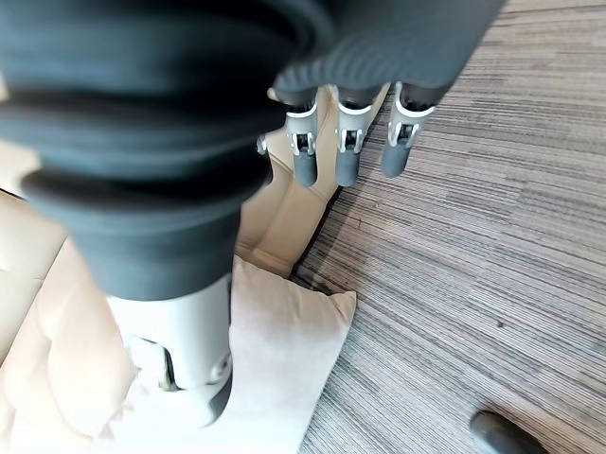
> From where this photo was taken, how far away is the spot at pixel [188, 404]?
8.5 centimeters
> Length of the straight line joining the spot at pixel [224, 322] and the spot at pixel [497, 56]?
85.1 centimeters
> What's the distance to the spot at pixel [232, 348] from the camera position?
47.9 centimeters
> camera to the spot at pixel [497, 56] distance pls
64.7 centimeters
> Checking: how far is the spot at pixel [263, 401] from my camera right now?
55.3 centimeters
